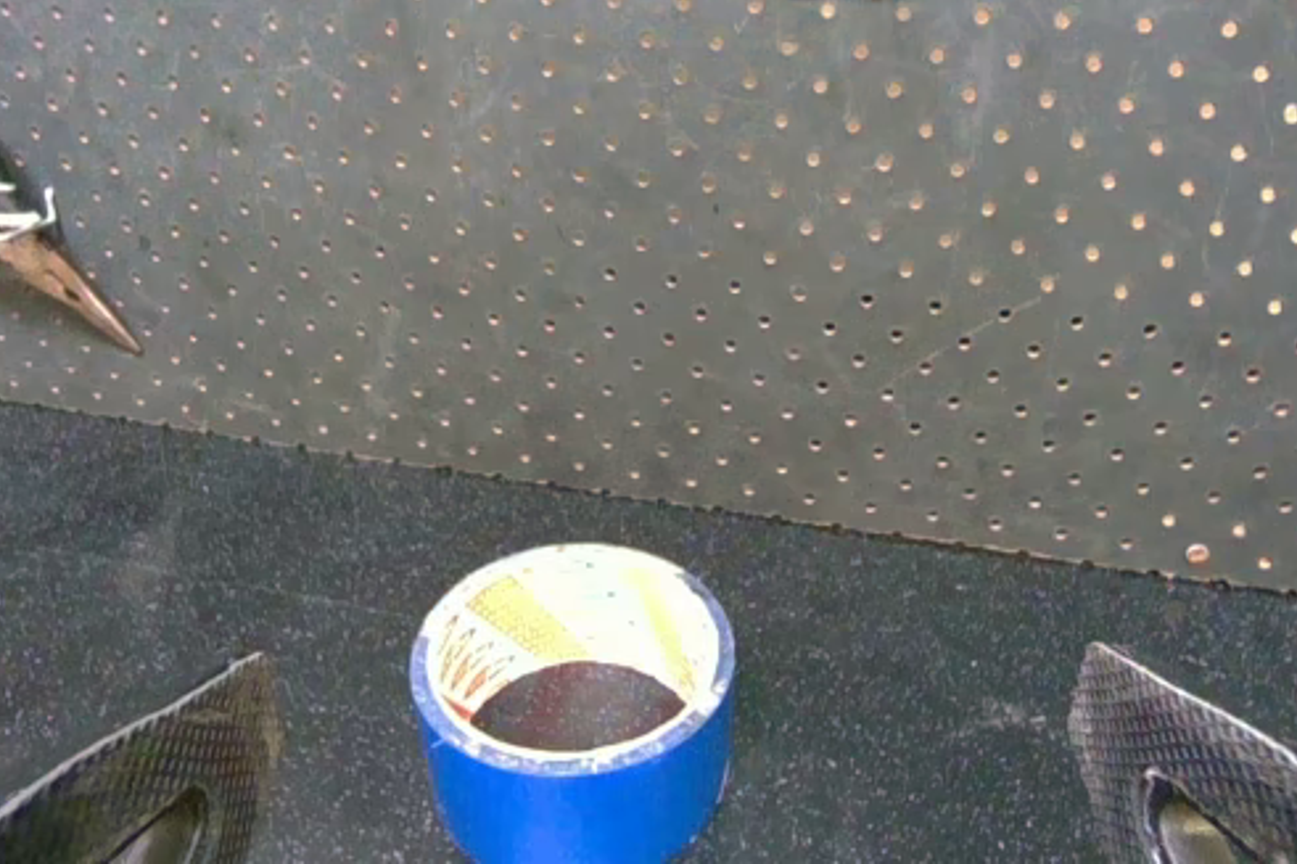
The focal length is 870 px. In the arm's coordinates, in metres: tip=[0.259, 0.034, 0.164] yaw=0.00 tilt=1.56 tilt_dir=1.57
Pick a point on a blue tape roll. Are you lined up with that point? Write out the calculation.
Blue tape roll: at (614, 801)
Where the gripper would land, going straight down: below the image
Offset right in the image ≈ -0.014 m
Offset up in the image ≈ 0.070 m
Image right, in the arm's axes = (cos(yaw), sin(yaw)) = (cos(0.00), sin(0.00)) = (1.000, 0.000)
Image up, in the arm's axes = (-sin(yaw), cos(yaw)) = (0.000, 1.000)
Move = offset right × image right + offset up × image up = -0.014 × (1.000, 0.000) + 0.070 × (0.000, 1.000) = (-0.014, 0.070) m
Target = tip + move = (0.259, 0.034) + (-0.014, 0.070) = (0.245, 0.104) m
Length of the move = √((-0.014)² + 0.070²) = 0.071 m
Lined up (within 0.02 m)? 0.071 ≥ 0.02, so no
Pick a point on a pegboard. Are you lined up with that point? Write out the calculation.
Pegboard: at (1007, 254)
Where the gripper would land, going straight down: below the image
Offset right in the image ≈ 0.117 m
Offset up in the image ≈ 0.230 m
Image right, in the arm's axes = (cos(yaw), sin(yaw)) = (cos(0.00), sin(0.00)) = (1.000, 0.000)
Image up, in the arm's axes = (-sin(yaw), cos(yaw)) = (0.000, 1.000)
Move = offset right × image right + offset up × image up = 0.117 × (1.000, 0.000) + 0.230 × (0.000, 1.000) = (0.117, 0.230) m
Target = tip + move = (0.259, 0.034) + (0.117, 0.230) = (0.376, 0.264) m
Length of the move = √(0.117² + 0.230²) = 0.258 m
Lined up (within 0.02 m)? 0.258 ≥ 0.02, so no
